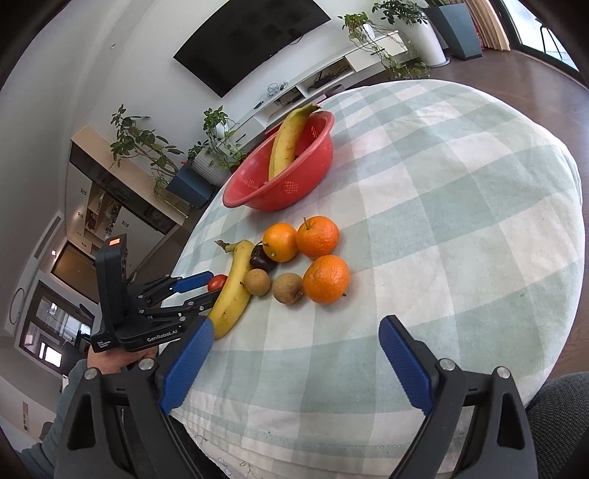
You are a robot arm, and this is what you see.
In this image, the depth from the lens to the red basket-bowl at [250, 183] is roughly 358 millimetres.
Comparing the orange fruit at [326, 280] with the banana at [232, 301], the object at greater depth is the banana.
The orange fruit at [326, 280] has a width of 32 millimetres.
